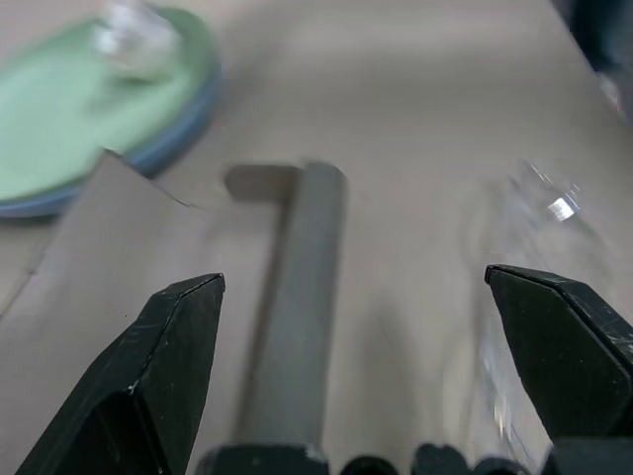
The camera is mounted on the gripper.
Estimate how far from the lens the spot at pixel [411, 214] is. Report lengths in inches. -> Depth: 6.8 inches.
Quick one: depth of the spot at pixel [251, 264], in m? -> Estimated at 0.160 metres.
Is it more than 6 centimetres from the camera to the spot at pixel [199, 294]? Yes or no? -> yes
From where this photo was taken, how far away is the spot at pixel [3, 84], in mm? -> Estimated at 280 millimetres.
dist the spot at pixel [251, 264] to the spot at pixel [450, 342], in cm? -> That's roughly 8.2 centimetres.
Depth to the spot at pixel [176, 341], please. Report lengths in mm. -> 71 millimetres.
